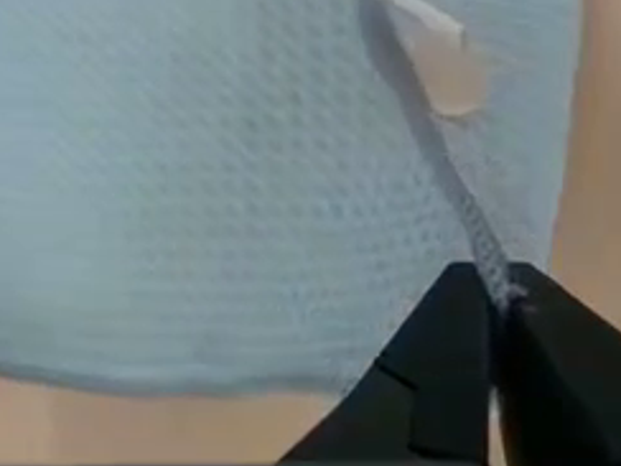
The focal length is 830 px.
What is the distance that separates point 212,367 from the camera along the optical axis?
0.26 meters

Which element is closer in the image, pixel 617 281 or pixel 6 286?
pixel 617 281

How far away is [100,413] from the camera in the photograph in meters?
0.29

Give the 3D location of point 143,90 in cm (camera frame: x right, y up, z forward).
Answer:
(-5.0, 4.4, 25.9)

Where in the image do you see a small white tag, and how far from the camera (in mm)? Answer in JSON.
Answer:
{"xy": [408, 6], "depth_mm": 227}

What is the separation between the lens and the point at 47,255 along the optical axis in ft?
0.91

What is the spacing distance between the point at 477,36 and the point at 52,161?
14.0 centimetres

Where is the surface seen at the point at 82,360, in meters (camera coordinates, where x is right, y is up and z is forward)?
(-0.072, -0.040, 0.277)

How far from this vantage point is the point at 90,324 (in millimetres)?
275

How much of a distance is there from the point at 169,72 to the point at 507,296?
0.18m

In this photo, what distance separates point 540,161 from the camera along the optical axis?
0.733 feet

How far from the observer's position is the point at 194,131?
0.834 feet

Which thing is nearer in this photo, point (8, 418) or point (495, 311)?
point (495, 311)

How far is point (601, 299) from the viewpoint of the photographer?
23.2cm

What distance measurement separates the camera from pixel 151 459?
0.28 metres

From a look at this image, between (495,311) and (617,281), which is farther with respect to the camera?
(617,281)

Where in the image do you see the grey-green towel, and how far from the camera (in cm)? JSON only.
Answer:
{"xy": [97, 64], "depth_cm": 26.3}

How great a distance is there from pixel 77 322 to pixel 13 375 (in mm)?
32

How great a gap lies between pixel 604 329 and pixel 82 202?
0.703ft
